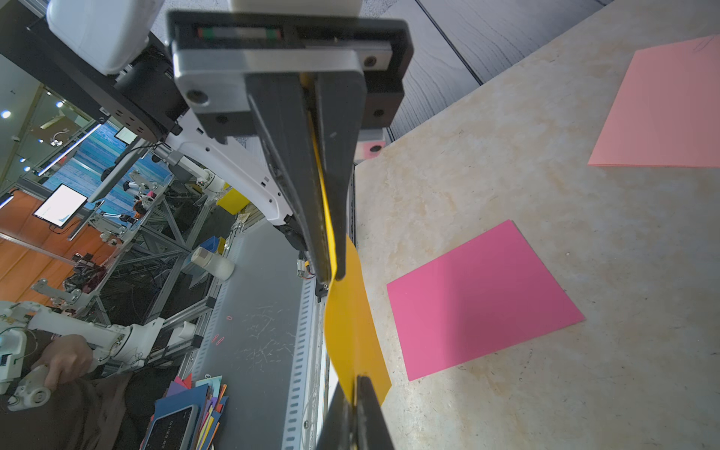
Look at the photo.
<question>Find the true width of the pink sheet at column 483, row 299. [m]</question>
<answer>0.141</answer>
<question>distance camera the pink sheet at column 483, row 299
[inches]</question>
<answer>12.9</answer>
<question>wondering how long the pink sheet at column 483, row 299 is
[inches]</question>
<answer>8.1</answer>
